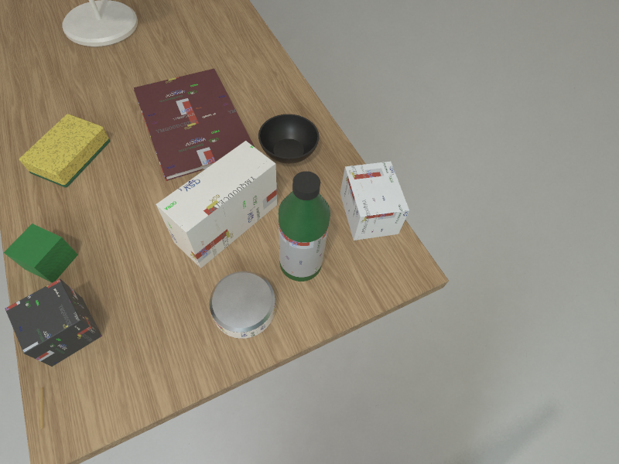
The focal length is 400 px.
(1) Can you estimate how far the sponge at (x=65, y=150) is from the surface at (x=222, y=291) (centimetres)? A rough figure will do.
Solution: Around 36 centimeters.
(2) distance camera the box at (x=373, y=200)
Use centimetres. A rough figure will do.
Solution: Around 58 centimeters.
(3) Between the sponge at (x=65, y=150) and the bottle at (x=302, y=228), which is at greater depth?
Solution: The sponge.
